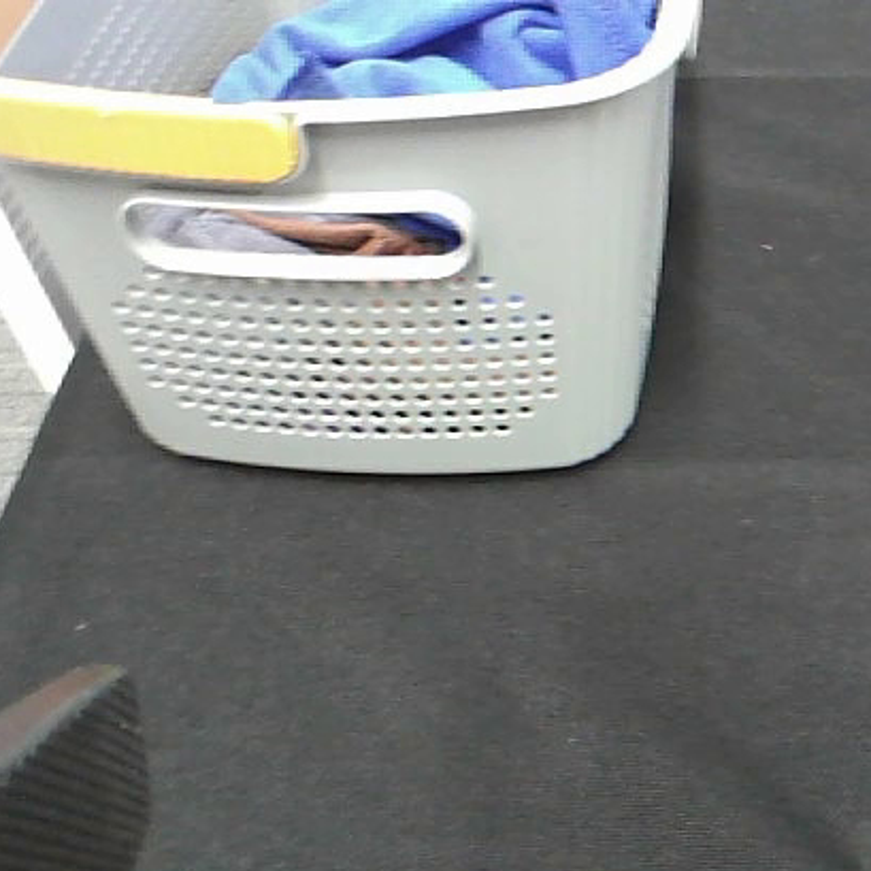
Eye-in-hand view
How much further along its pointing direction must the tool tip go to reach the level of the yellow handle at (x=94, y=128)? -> 24.7 centimetres.
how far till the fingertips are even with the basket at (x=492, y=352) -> Around 29.3 centimetres forward.
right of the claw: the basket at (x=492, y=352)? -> No
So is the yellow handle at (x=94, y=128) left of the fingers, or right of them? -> From what I can see, left.
